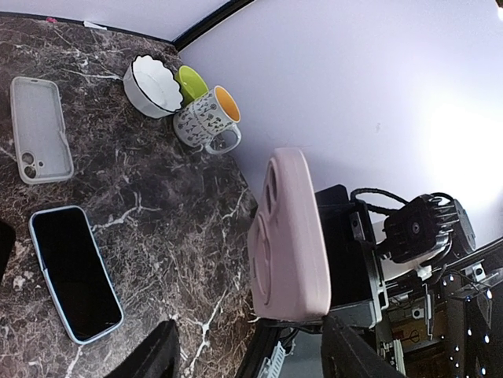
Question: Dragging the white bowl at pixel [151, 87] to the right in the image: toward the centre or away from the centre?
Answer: toward the centre

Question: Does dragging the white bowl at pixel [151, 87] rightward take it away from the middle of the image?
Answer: no

